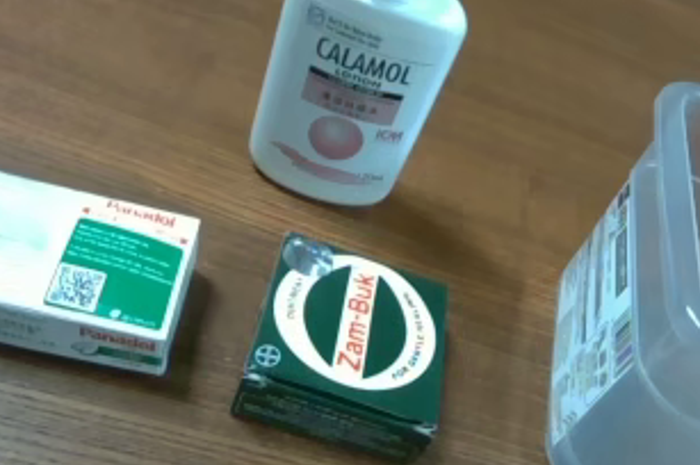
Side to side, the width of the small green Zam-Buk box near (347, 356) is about 6.0 cm.
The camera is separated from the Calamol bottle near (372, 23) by 24.3 cm.
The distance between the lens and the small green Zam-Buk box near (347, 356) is 23.3 cm.
